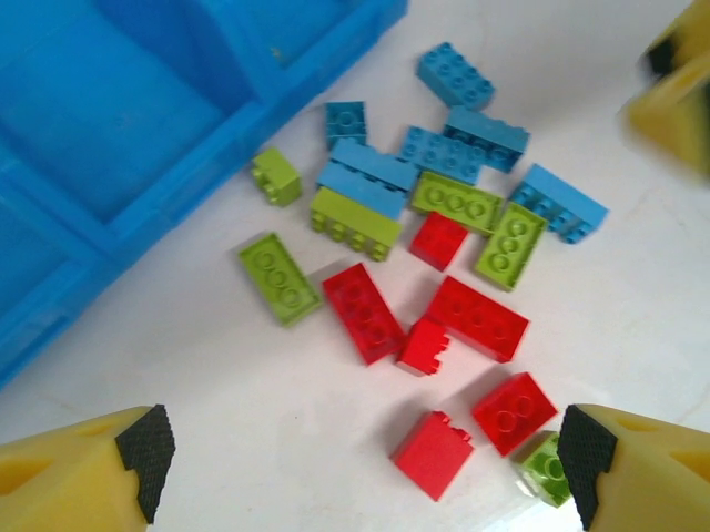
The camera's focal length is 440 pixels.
Question: Comparing the gripper with the yellow-green brick at (292, 298), is the gripper the one farther to the right?
Answer: Yes

Question: Which way in the image, up or down, should the robot move the yellow-green lego at (368, 232) to put it at the red lego at (378, 337)?
Answer: down

Question: is the red lego at (378, 337) on the right or left of the robot hand in this shot?
Answer: right

Question: If the yellow-green brick at (292, 298) had to go to where the yellow-green lego at (368, 232) is, what would the move be in the camera's left/right, up/down and forward/back directions? Report lengths in cm. Count right and down and forward as positive.
Answer: [5.3, -4.6, -0.5]

